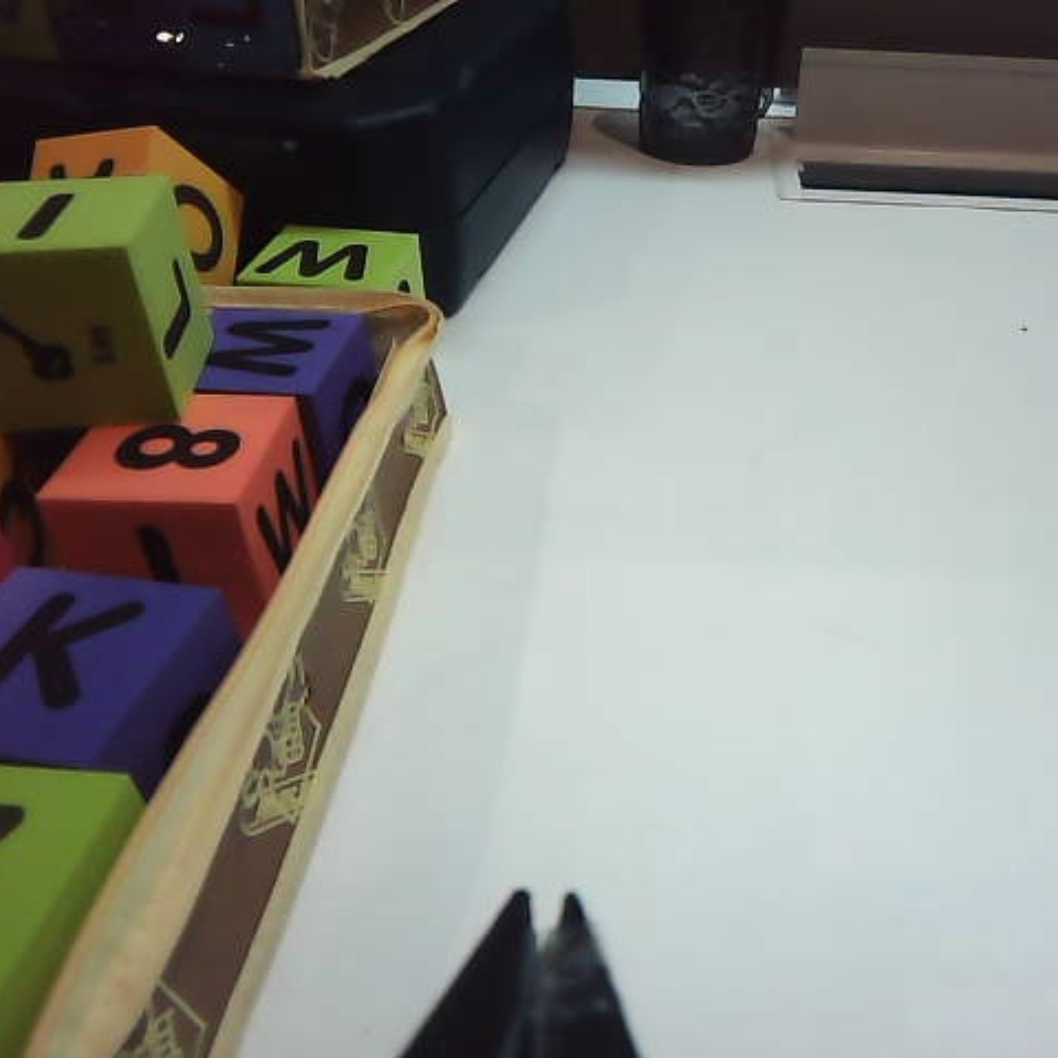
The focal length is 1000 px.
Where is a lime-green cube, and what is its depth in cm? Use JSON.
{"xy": [65, 298], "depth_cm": 24.9}
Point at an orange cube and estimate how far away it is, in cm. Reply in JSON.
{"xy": [203, 497], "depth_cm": 25.0}
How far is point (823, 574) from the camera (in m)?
0.32
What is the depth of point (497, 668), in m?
0.28
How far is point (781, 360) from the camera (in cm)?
42.9
